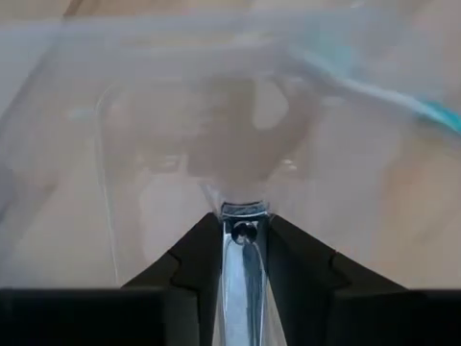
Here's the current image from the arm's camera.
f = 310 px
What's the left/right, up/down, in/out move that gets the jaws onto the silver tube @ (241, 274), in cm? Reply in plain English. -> You'd move 0.1 centimetres to the left, 1.3 centimetres down and 0.7 centimetres back.
